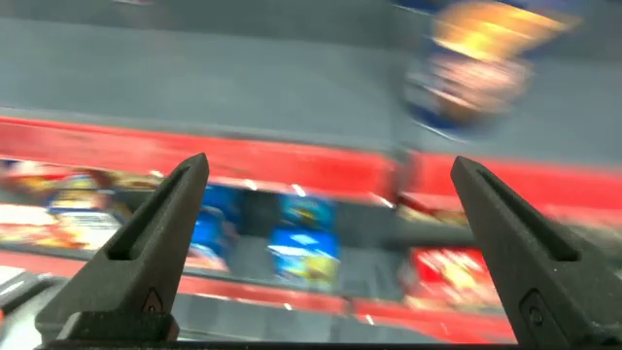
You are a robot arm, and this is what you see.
In three-dimensional space, how far apart are pixel (x=581, y=166) and pixel (x=82, y=110)?
A: 23.4 cm
B: 12.1 cm
C: 45.1 cm
C
In three-dimensional space, how far apart are pixel (x=250, y=64) and pixel (x=446, y=152)?
A: 83.3 cm
B: 21.8 cm
C: 11.2 cm
D: 42.6 cm
B
In three-dimensional space, how far apart are pixel (x=478, y=135) and pixel (x=569, y=207)?
A: 10.9 cm
B: 18.5 cm
A
Tell me how far into the scene pixel (x=478, y=135) sits, measured from the camera.
A: 55.7 cm
B: 15.1 cm
C: 29.0 cm
D: 7.8 cm
C
Looking at this photo, what's the depth of pixel (x=178, y=99)?
A: 30.7 cm
B: 14.4 cm
A
